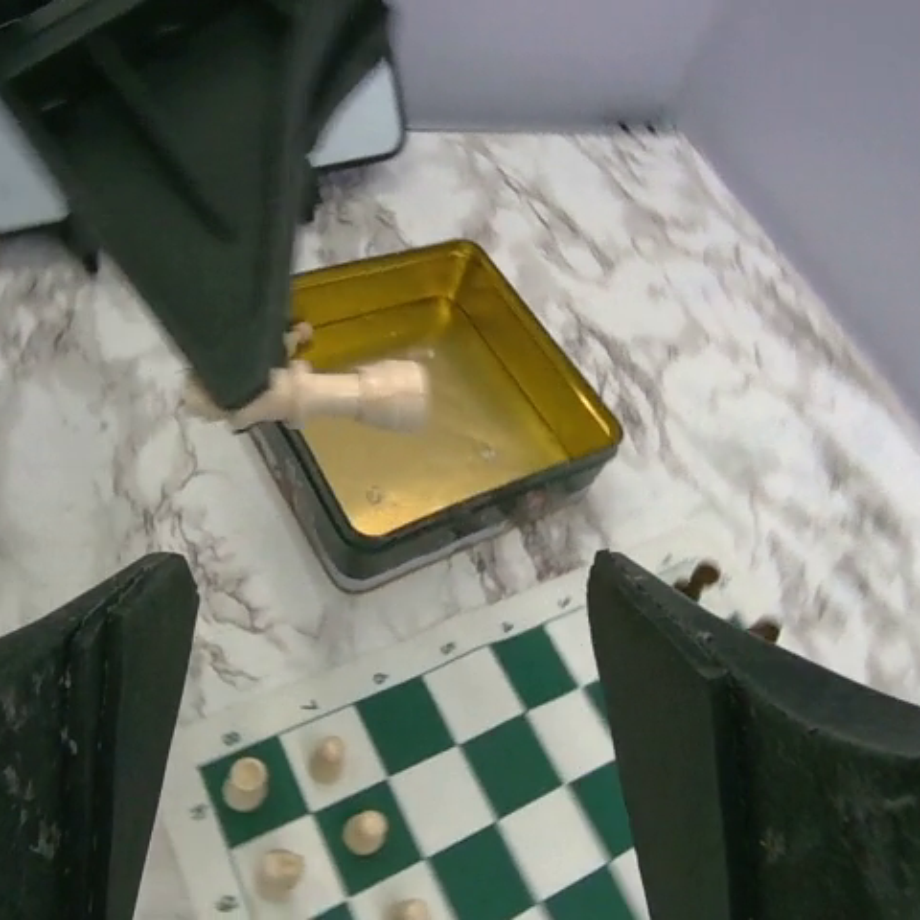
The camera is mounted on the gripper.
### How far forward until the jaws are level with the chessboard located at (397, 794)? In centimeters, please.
4.3

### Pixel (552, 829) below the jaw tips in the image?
yes

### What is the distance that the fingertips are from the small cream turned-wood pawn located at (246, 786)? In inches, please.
9.3

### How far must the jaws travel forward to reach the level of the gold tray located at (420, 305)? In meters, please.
0.348

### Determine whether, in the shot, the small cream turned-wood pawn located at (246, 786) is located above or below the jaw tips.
below

